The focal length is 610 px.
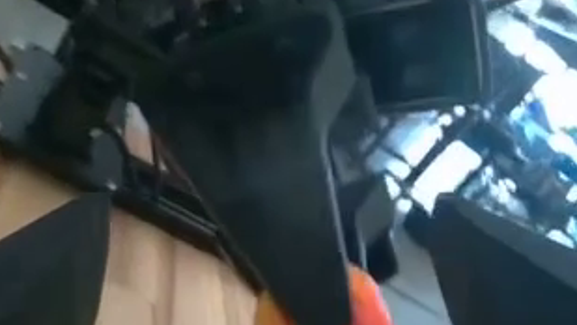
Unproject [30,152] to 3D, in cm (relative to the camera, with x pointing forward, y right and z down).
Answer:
(47.6, -21.0, -0.8)

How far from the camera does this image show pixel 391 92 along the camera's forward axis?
22.2 centimetres

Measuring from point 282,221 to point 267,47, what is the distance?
46 millimetres

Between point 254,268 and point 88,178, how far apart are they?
400 mm

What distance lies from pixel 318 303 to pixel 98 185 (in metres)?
0.410

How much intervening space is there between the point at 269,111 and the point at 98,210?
0.067 m

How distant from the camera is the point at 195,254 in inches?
22.20

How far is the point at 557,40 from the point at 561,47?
64mm

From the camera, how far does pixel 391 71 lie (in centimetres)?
21.5

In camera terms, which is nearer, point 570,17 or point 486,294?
point 486,294

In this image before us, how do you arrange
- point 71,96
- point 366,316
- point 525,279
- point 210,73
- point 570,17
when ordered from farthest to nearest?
point 570,17, point 71,96, point 210,73, point 366,316, point 525,279

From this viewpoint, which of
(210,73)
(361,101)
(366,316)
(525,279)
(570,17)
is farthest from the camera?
(570,17)

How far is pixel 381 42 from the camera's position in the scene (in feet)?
0.679

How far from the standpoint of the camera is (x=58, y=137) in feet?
1.622

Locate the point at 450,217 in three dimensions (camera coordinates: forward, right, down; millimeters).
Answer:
(103, 26, 9)

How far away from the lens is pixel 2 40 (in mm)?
621

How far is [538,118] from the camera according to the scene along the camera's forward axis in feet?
15.815

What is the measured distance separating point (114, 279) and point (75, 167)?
106 mm

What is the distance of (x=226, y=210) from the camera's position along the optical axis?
0.465ft

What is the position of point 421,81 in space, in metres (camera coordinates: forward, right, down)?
(0.217, 0.046, -0.029)

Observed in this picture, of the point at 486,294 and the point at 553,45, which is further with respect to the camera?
the point at 553,45

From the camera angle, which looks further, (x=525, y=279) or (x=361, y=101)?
(x=361, y=101)

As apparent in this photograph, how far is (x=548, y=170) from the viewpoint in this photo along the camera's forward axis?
479.4 centimetres
